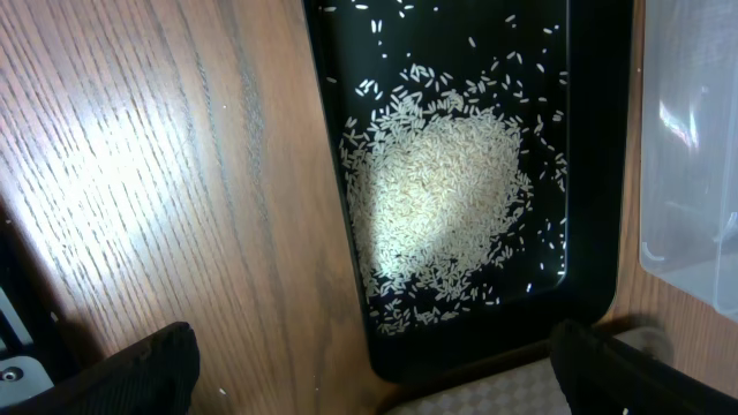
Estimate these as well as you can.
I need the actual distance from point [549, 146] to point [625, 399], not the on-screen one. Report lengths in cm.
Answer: 23.5 cm
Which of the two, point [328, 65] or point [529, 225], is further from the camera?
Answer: Point [529, 225]
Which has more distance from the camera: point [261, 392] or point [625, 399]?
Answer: Point [261, 392]
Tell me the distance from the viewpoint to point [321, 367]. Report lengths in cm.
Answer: 28.2 cm
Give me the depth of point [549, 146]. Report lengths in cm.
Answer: 27.0 cm
